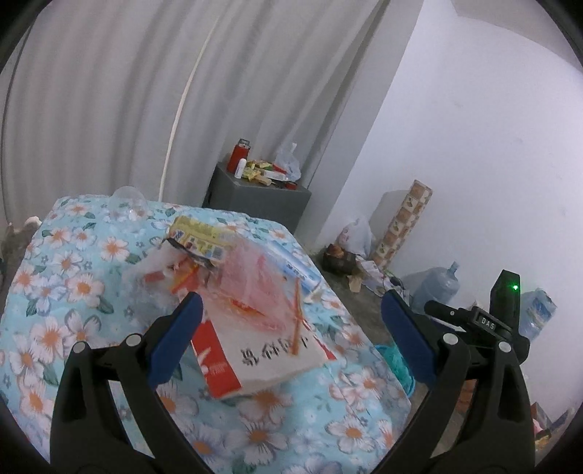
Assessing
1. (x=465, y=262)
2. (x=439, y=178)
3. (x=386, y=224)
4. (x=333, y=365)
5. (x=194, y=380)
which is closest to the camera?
(x=194, y=380)

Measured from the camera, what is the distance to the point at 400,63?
3.230 feet

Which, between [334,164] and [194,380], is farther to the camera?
[334,164]

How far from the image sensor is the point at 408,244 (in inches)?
62.29

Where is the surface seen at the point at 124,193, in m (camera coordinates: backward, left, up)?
(-0.323, 0.311, 0.073)

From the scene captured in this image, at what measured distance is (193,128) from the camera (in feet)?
3.045

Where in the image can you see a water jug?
(435, 284)

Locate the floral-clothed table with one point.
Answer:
(73, 292)

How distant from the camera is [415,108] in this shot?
129.8cm

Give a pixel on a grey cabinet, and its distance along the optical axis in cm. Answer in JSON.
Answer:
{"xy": [255, 197], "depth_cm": 112.2}

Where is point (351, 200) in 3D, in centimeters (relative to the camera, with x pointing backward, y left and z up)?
(-150.7, -40.8, 22.5)

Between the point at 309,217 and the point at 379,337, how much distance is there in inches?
36.36

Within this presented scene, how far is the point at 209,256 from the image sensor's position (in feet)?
0.782

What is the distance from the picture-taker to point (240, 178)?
1111mm

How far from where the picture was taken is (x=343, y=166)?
1.370 meters

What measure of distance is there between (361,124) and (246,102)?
0.709 metres

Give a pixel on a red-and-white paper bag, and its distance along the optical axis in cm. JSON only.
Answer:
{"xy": [251, 357], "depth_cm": 18.7}

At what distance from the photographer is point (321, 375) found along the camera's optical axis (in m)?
0.258

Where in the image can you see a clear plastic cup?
[126, 197]

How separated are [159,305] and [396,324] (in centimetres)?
28.3

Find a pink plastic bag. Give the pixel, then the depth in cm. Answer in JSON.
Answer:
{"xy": [255, 288], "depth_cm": 23.2}

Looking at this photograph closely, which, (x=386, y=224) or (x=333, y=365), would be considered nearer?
(x=333, y=365)

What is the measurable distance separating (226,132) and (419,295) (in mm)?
1583
